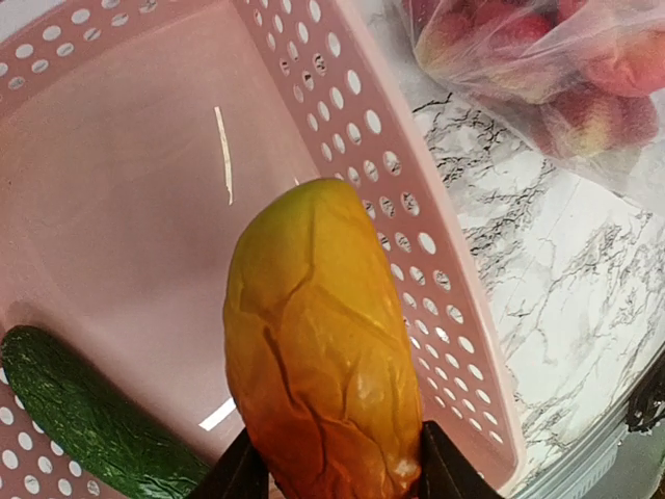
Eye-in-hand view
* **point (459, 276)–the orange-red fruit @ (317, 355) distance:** 6.3 cm
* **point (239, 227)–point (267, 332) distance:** 10.5 cm
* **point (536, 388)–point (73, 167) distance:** 34.8 cm
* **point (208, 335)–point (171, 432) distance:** 5.8 cm
